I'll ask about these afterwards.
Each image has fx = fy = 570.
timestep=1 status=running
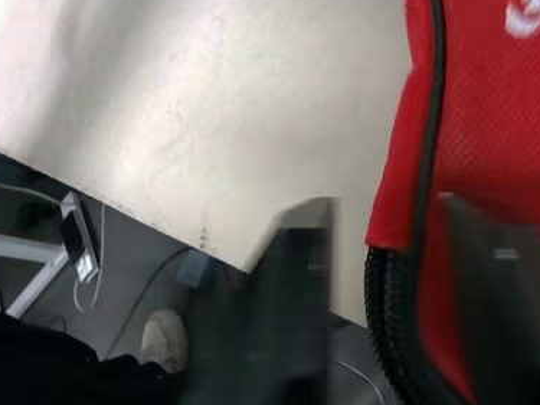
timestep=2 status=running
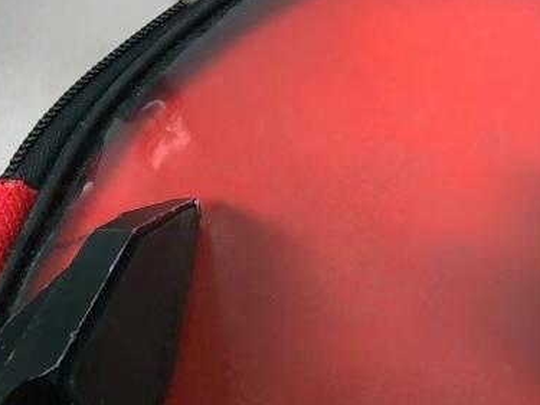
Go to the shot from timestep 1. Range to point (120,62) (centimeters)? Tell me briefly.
From where the picture was taken, point (120,62) is about 22.7cm away.
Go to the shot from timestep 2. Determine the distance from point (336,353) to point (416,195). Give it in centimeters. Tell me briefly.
The Euclidean distance from point (336,353) to point (416,195) measures 3.1cm.
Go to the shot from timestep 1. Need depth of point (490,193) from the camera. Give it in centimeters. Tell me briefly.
Point (490,193) lies at roughly 10.1cm from the camera.
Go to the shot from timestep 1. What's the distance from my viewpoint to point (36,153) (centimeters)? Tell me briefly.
From the lens, point (36,153) is about 24.6cm away.
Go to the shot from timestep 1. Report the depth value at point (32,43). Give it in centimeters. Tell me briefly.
The distance between the lens and point (32,43) is 27.6cm.
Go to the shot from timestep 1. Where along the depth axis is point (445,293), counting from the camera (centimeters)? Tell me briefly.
The camera is separated from point (445,293) by 9.9cm.
